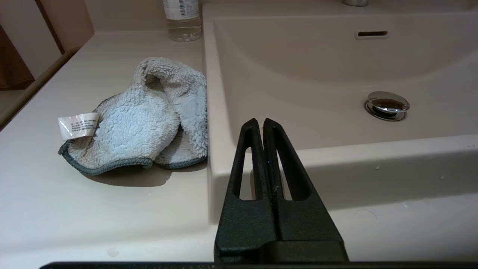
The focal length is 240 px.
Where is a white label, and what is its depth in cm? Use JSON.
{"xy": [78, 124], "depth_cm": 20.5}
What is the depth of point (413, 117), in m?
0.385
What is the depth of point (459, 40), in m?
0.457
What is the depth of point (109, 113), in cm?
20.4
